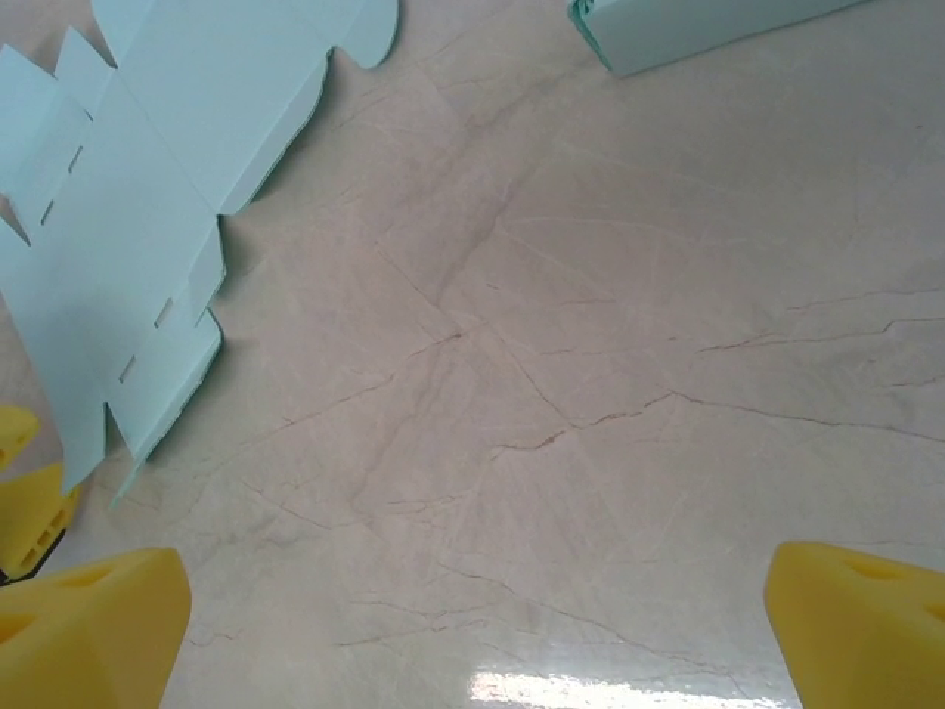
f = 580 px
Q: Should the end effector go left or right so it's aligned with the blank @ column 133, row 220?
A: left
Q: quick check: the small folded mint box @ column 694, row 28 left or right of the tool tip
A: right
Q: wrist cam: the small folded mint box @ column 694, row 28 above or below the jaws' center line, how far
A: 85 mm up
